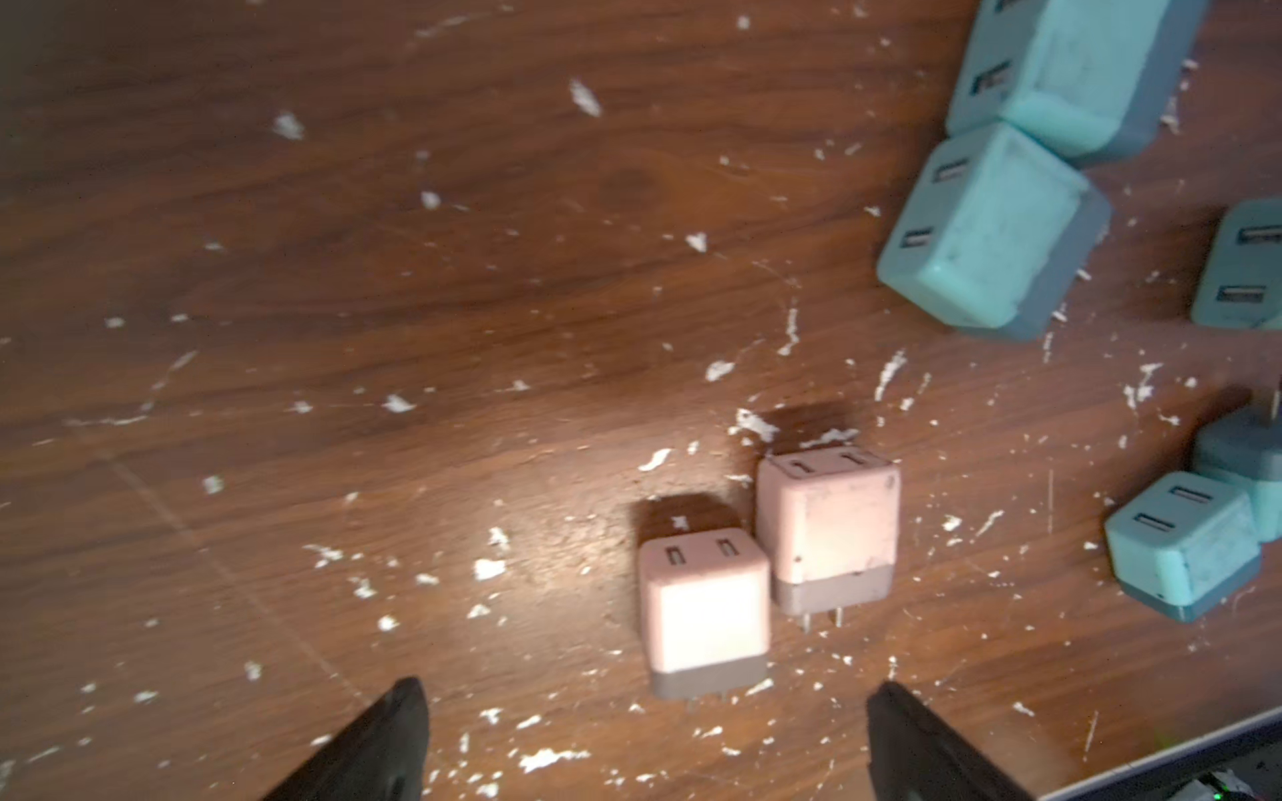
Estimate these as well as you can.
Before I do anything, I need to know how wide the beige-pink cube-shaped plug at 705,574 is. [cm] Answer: 4.2 centimeters.
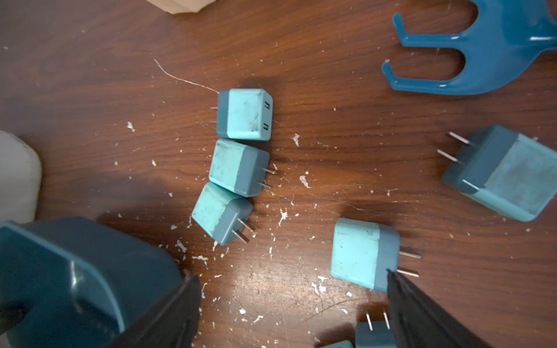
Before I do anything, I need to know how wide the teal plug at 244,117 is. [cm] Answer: 5.0 centimeters.
